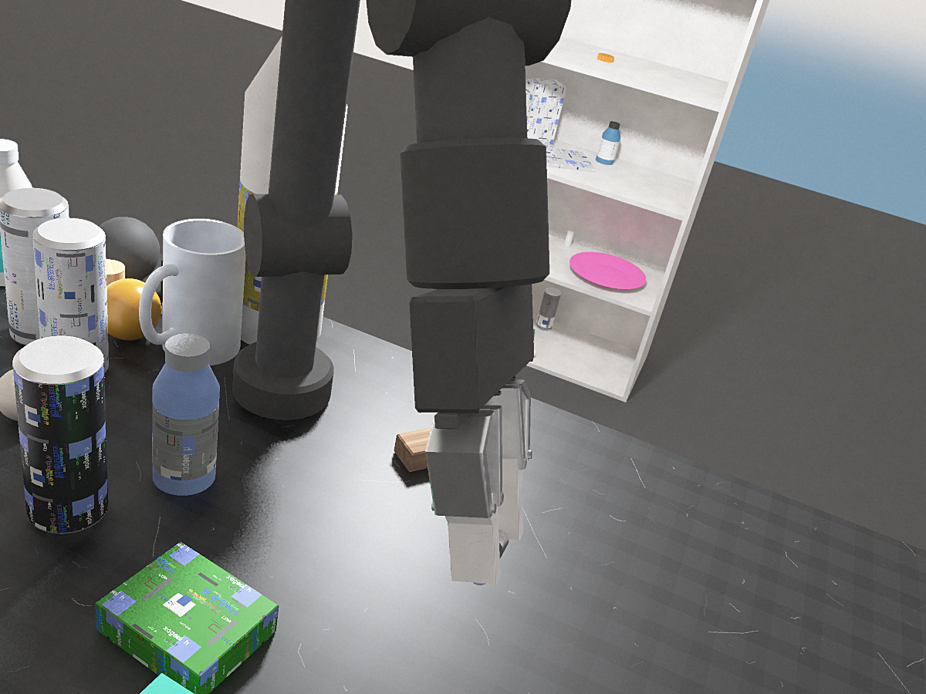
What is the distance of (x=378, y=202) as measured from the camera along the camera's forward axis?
3486 mm

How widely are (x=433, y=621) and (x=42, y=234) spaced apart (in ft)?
1.38

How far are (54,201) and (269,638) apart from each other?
0.41 meters

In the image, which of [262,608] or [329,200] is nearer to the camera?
[262,608]

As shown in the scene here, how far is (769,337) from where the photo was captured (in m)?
3.11

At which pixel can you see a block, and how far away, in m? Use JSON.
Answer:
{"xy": [413, 449], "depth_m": 0.734}

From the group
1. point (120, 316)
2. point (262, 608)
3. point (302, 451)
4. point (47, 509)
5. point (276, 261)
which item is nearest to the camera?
point (262, 608)

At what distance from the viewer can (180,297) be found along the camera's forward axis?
30.61 inches

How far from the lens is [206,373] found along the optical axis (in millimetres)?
633

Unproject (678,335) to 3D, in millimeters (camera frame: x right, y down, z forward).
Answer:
(727, -40, 2999)

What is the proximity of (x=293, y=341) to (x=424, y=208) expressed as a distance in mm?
382

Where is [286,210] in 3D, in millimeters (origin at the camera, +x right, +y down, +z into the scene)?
(-135, -104, 680)

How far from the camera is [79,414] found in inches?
22.31

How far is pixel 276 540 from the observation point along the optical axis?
2.123 ft

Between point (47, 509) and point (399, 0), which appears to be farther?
point (47, 509)

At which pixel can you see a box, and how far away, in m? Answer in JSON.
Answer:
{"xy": [187, 619], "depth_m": 0.543}

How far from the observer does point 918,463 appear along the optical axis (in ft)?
8.50

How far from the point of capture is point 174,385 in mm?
623

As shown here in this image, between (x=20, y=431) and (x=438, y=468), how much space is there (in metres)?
0.34
